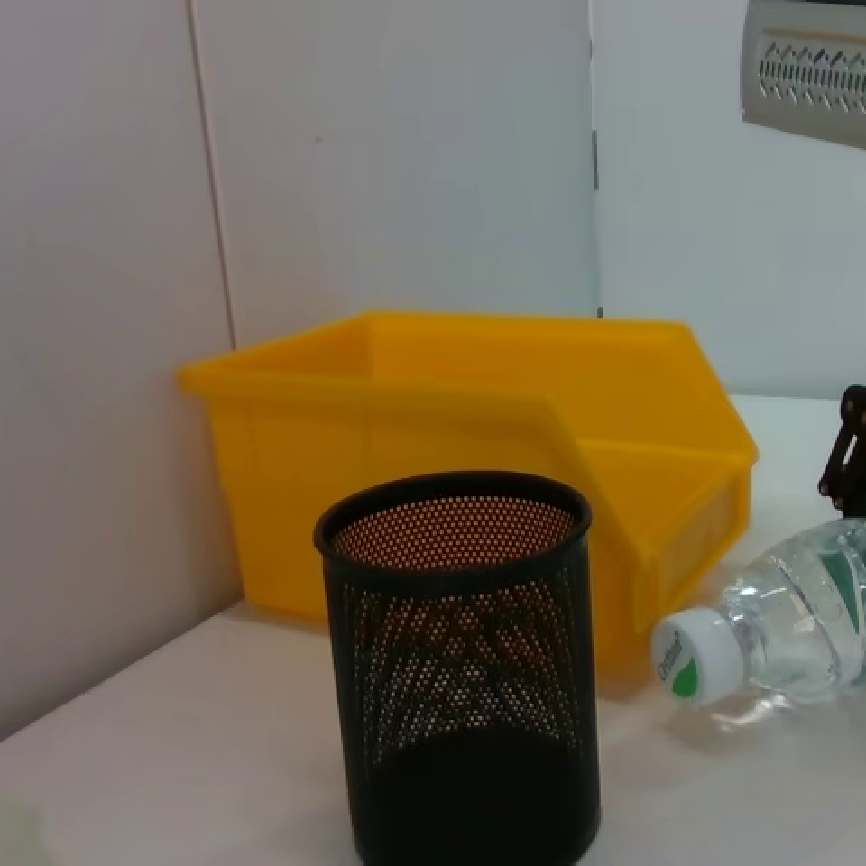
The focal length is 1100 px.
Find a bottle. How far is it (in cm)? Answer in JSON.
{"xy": [818, 616], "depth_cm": 38.0}
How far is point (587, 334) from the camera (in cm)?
52.3
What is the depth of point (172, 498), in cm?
49.6
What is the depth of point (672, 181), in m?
0.823
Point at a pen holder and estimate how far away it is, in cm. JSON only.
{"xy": [460, 686], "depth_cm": 30.7}
